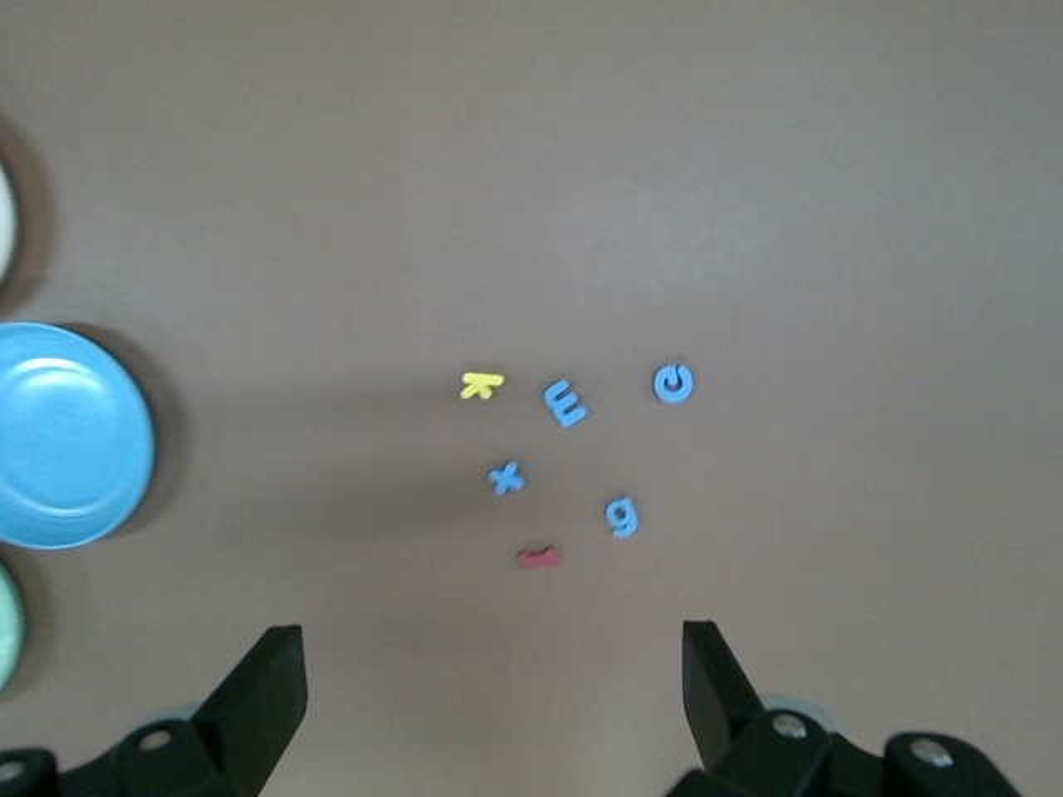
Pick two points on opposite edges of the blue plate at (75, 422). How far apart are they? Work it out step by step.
Physical size ≈ 18.5 cm
Edge pixels: (77, 334), (77, 545)
Apparent size = 545 - 334 = 211 px
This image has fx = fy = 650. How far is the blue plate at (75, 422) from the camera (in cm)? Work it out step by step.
Distance = focal length · physical size / apparent size = 650 · 18.5 / 211 = 57.0 cm
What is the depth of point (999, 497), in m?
0.549
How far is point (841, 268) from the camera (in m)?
0.525
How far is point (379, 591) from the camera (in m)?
0.584
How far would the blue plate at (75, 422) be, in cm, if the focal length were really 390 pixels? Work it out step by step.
Distance = focal length · physical size / apparent size = 390 · 18.5 / 211 = 34.2 cm
